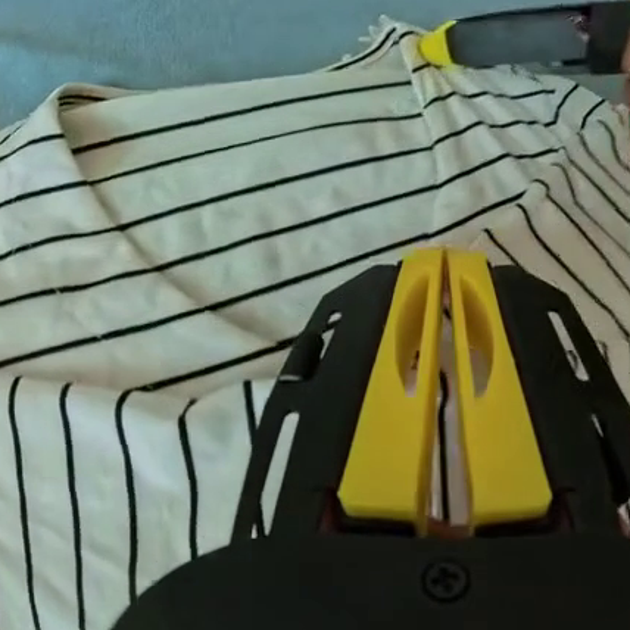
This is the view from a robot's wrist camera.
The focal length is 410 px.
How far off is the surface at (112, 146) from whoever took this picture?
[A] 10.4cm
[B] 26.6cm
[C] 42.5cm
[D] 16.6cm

B

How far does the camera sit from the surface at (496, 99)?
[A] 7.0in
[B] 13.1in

B

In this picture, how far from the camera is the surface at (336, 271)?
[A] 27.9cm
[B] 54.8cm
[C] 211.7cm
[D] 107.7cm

A

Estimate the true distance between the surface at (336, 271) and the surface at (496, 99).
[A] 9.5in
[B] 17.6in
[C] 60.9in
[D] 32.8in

A

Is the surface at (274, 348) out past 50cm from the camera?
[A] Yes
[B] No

B

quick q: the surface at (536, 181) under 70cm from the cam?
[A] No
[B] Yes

B

